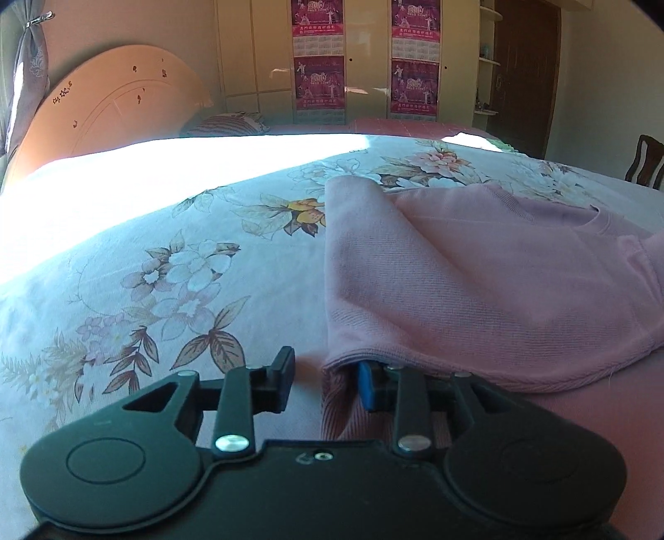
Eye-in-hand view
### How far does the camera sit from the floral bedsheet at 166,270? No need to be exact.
0.22 m

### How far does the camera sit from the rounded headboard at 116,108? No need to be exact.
0.94 m

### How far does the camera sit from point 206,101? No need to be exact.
1.77 m

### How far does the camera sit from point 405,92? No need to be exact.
2.07 m

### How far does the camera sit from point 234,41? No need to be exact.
1.80 m

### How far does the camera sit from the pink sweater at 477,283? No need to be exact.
0.18 m

